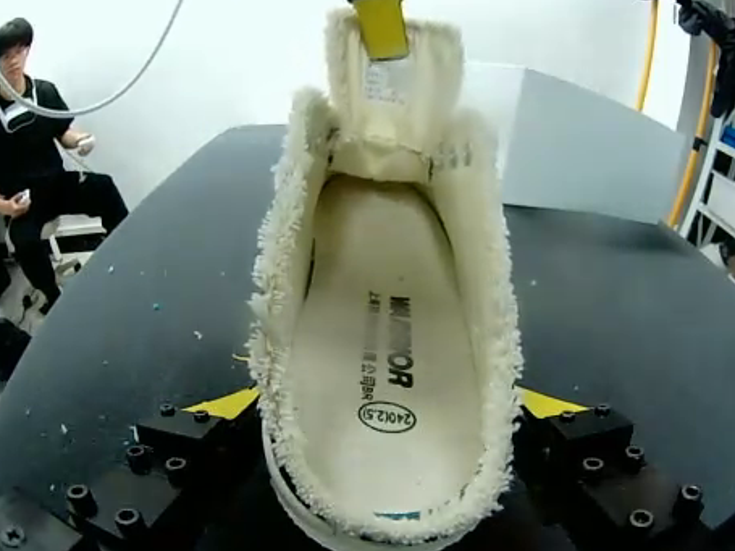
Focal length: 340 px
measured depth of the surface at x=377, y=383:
107mm
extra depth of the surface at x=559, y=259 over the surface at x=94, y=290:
71mm
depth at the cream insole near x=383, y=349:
120mm
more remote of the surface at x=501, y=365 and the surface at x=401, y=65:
The surface at x=401, y=65
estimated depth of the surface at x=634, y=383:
134mm
